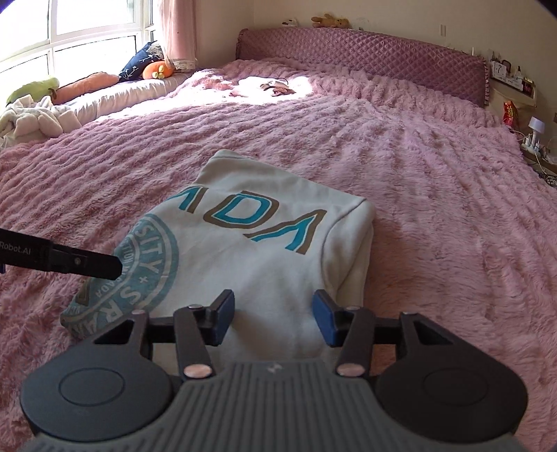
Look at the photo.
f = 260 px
Which would the camera see as farther away: point (341, 84) or point (427, 122)?
A: point (427, 122)
B: point (341, 84)
Answer: B
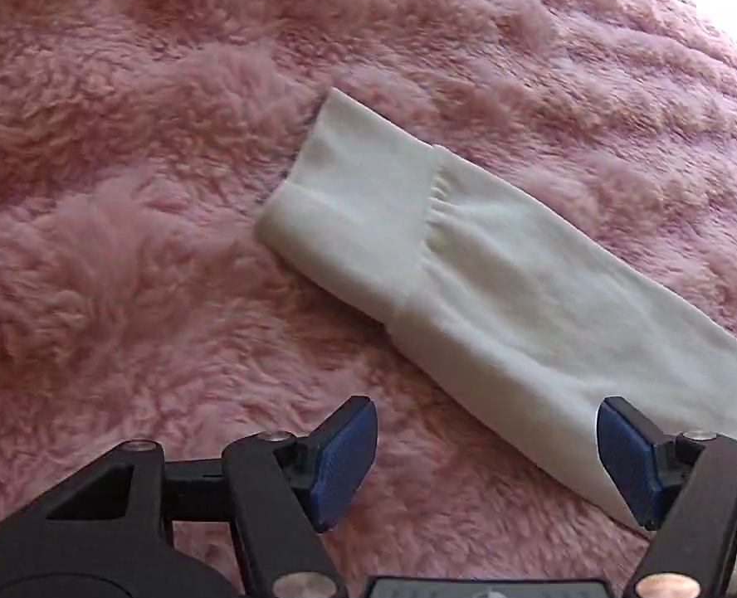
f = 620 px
Which would the camera see as farther away: point (695, 294) or point (168, 331)?
A: point (168, 331)
B: point (695, 294)
Answer: B
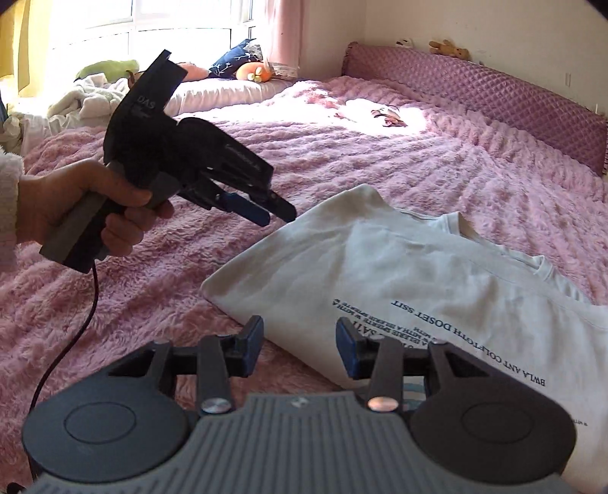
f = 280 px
Which would the camera see as farther away: point (353, 184) or point (198, 197)?
A: point (198, 197)
B: point (353, 184)
Answer: B
